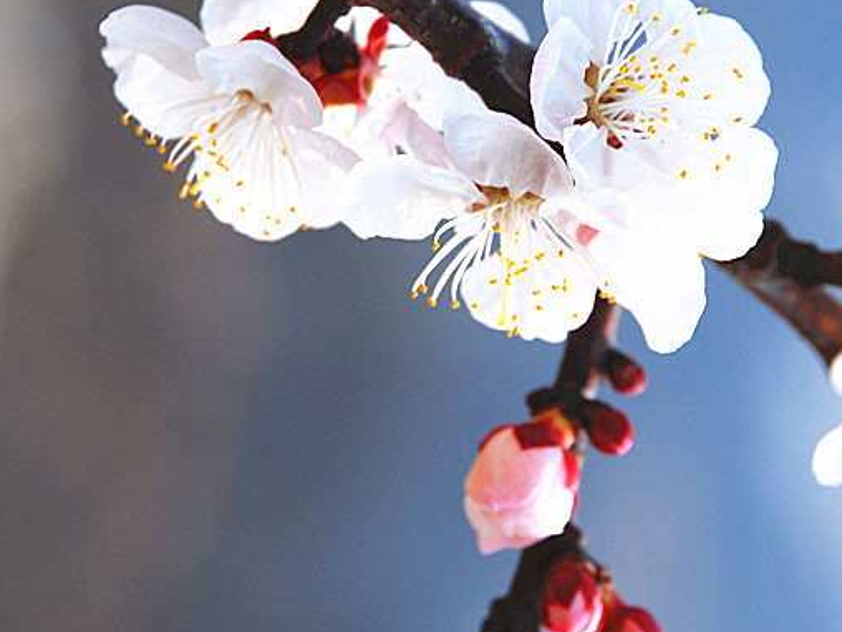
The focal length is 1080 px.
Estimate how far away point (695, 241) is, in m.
0.104
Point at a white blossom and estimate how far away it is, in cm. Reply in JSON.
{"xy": [519, 234], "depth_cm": 11.0}
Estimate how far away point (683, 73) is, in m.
0.111
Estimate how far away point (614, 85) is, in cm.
10.8
